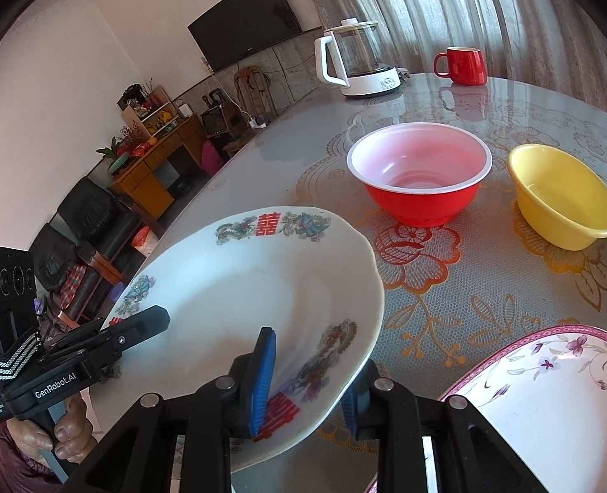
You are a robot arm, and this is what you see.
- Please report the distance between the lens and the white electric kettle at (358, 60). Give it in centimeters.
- The white electric kettle at (358, 60) sits about 40.1 centimeters away.
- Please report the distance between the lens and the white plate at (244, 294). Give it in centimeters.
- The white plate at (244, 294) sits about 17.4 centimeters away.
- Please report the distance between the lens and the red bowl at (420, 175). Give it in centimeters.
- The red bowl at (420, 175) sits about 21.9 centimeters away.
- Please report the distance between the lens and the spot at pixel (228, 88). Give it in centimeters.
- The spot at pixel (228, 88) sits about 200.8 centimeters away.
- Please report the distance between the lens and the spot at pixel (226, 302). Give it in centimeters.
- The spot at pixel (226, 302) sits about 17.3 centimeters away.
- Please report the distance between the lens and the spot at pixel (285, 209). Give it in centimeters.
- The spot at pixel (285, 209) sits about 18.7 centimeters away.
